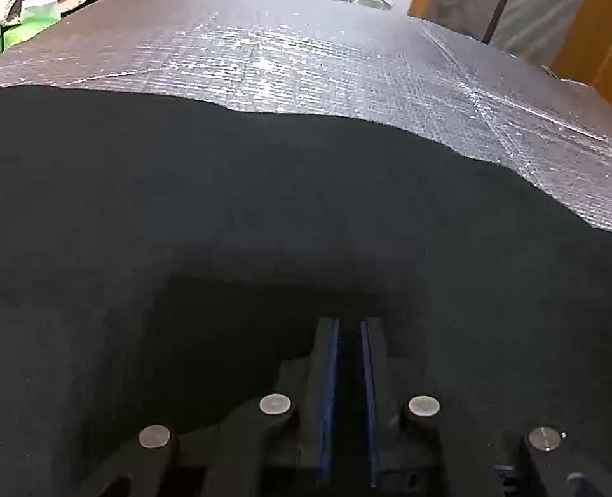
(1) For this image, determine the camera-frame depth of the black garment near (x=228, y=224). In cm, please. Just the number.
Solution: 13
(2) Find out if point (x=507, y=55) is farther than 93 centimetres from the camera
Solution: no
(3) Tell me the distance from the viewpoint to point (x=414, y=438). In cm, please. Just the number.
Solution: 7
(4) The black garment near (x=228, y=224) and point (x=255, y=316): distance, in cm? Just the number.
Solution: 3
